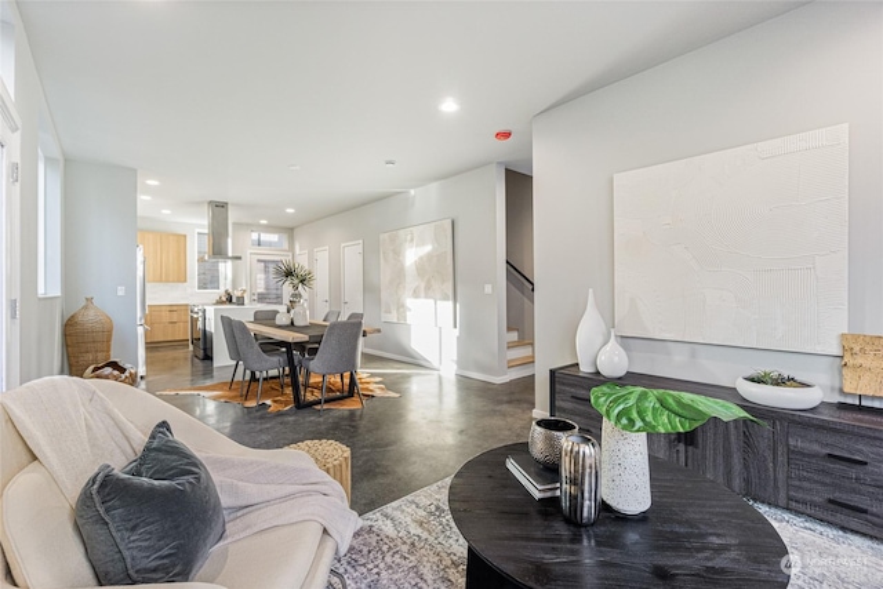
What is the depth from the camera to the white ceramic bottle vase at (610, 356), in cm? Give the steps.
Edge pixels: (612, 328), (612, 378)
Physical span across the view ≈ 34.6 cm
Span in pixels = 378 − 328 = 50 px
Focal length ≈ 400 px
Distance from the camera = focal length × physical span / span in pixels = 400 × 34.6 / 50 = 276.8 cm
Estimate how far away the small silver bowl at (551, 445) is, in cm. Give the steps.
Edge pixels: (565, 418), (540, 464)
Physical span across the view ≈ 19.0 cm
Span in pixels = √((565 − 540)² + (464 − 418)²) = 52 px
Distance from the camera = focal length × physical span / span in pixels = 400 × 19.0 / 52 = 146.2 cm
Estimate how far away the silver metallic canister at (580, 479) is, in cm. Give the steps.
Edge pixels: (580, 432), (580, 525)
Physical span across the view ≈ 27.4 cm
Span in pixels = 525 − 432 = 93 px
Distance from the camera = focal length × physical span / span in pixels = 400 × 27.4 / 93 = 117.8 cm
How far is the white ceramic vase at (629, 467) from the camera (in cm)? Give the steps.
Edge pixels: (626, 431), (625, 515)
Physical span across the view ≈ 25.6 cm
Span in pixels = √((626 − 625)² + (515 − 431)²) = 84 px
Distance from the camera = focal length × physical span / span in pixels = 400 × 25.6 / 84 = 121.9 cm
